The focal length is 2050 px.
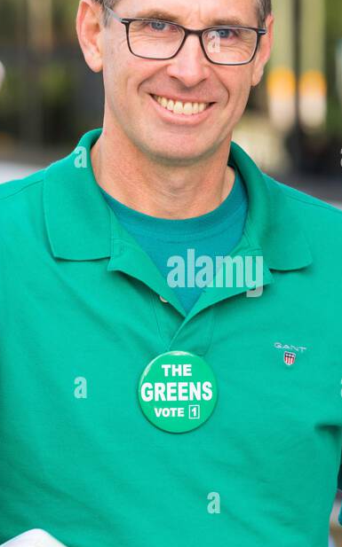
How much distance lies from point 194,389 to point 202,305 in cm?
11

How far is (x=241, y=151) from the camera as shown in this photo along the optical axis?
9.49 ft

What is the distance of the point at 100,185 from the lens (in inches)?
109

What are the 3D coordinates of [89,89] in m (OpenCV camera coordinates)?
(-0.62, -1.39, 15.45)

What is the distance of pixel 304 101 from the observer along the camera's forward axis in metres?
13.4

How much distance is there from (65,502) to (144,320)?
25 centimetres

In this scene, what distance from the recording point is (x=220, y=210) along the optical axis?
2.75 meters

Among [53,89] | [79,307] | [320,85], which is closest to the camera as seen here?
[79,307]

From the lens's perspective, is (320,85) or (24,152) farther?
(24,152)

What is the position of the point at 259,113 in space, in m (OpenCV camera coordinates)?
(0.59, -1.07, 13.67)

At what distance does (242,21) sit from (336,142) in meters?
10.4

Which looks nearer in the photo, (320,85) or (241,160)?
(241,160)

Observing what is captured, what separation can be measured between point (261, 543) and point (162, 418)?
0.70 feet

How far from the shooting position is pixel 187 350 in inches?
102

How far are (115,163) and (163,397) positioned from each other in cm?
36

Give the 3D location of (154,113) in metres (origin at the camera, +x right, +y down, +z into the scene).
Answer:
(-0.02, -0.21, 2.65)

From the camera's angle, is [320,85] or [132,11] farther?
[320,85]

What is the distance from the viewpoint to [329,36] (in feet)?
42.5

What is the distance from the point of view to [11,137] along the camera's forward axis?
16.8 metres

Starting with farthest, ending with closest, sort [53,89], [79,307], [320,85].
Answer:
[53,89]
[320,85]
[79,307]

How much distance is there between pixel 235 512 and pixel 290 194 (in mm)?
498

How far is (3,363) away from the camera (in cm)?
256

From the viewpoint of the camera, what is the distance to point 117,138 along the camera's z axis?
8.91ft
